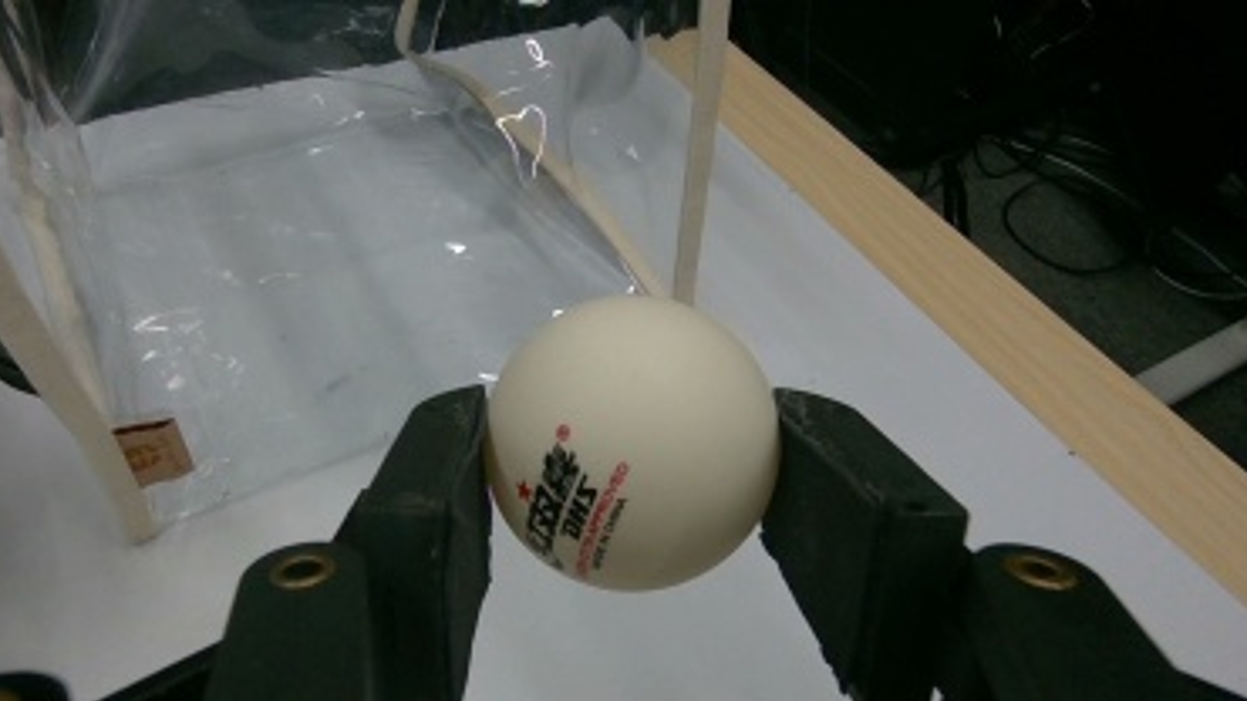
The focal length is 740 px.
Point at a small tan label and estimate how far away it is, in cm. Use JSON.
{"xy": [156, 449], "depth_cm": 23.7}
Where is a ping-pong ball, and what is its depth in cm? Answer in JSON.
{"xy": [631, 446], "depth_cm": 7.2}
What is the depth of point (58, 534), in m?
0.262
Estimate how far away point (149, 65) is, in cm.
36.4
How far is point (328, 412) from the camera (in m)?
0.305
